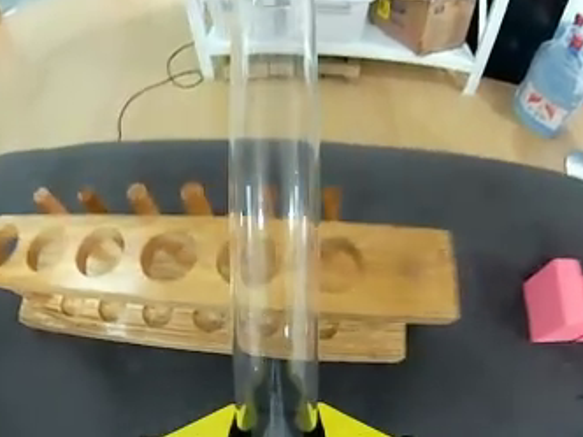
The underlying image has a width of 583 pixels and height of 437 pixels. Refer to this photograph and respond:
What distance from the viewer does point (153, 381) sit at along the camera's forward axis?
0.184m

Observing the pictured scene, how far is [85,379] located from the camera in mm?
182

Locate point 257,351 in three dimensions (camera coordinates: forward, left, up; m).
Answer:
(0.087, 0.009, -0.033)

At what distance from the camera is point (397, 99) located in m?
1.420

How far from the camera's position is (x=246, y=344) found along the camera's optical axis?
0.088 metres

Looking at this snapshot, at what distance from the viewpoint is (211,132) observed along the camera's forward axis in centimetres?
136.6

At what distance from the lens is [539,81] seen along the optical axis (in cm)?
121.2

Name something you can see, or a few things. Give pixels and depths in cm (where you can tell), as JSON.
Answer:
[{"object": "pink block", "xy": [578, 304], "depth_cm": 16.4}, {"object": "clear glass test tube", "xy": [273, 216]}, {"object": "wooden rack", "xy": [102, 257], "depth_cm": 13.8}]

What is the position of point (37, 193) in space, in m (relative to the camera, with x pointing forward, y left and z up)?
(0.165, 0.135, 0.018)

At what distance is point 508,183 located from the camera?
25.5cm

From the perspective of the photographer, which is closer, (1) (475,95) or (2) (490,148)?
(2) (490,148)

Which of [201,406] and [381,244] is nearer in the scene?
[381,244]

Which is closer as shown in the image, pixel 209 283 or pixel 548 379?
pixel 209 283

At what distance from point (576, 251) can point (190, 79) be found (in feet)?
5.288

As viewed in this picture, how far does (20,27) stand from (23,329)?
11.336 feet

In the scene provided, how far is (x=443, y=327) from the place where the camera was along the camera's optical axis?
0.651 ft

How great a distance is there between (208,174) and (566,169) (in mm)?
1568

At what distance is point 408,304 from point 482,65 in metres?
1.579
